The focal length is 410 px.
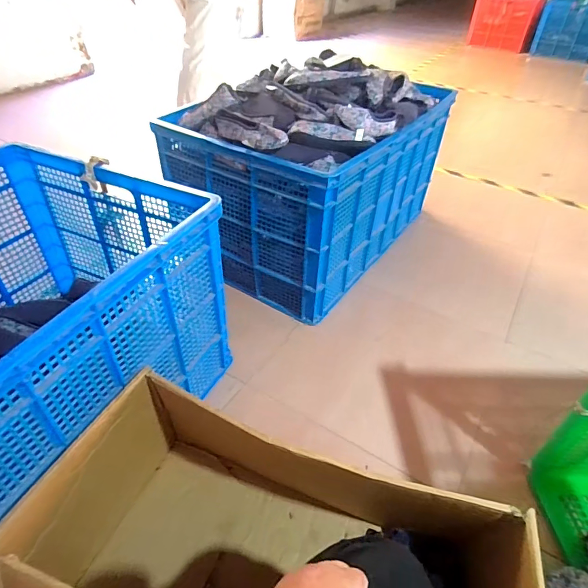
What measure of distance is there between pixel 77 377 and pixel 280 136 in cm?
75.6

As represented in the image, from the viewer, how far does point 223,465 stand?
3.273 ft

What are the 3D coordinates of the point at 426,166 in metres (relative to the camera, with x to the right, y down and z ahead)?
(0.557, -0.533, 1.740)

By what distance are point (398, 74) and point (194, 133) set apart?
0.78 meters

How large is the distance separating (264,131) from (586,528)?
1.20 m

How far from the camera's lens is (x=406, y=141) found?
1354mm

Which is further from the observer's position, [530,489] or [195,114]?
[195,114]

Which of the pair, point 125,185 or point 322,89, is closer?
point 125,185

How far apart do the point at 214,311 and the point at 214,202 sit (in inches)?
11.01

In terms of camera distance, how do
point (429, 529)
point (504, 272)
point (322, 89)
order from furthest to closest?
point (504, 272)
point (322, 89)
point (429, 529)

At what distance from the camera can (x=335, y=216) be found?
3.794 feet

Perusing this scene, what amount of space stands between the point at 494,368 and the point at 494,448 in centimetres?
30.6

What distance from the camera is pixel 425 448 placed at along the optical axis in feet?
3.44

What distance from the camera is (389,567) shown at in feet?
1.65

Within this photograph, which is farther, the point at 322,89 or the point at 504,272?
the point at 504,272

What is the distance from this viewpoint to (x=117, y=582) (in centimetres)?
78.5

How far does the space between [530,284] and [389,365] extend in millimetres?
738

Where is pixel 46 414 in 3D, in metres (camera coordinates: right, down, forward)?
(-0.393, 0.190, 0.657)

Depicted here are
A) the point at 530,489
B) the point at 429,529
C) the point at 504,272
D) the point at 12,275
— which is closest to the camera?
the point at 429,529

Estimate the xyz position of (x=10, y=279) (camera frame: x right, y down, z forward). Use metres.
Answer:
(-0.818, -0.043, 1.198)

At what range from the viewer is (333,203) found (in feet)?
3.63

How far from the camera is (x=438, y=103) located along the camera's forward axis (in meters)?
1.55

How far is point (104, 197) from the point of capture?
106.1cm
